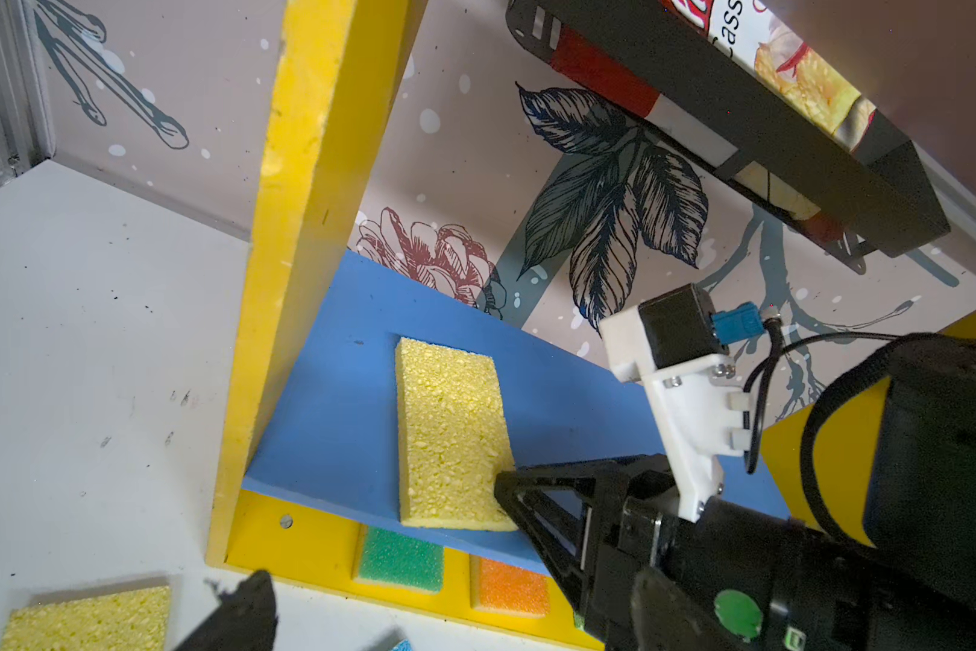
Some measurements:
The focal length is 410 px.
1. If the green sponge near x=396, y=559 were moved across to the opposite side of the gripper, which way would it go in the image, left or right?
right
2. A horizontal line sweeps down the photo from the top edge. Which of the yellow sponge near x=452, y=426 or the orange sponge near x=509, y=589 does it touch first?
the yellow sponge
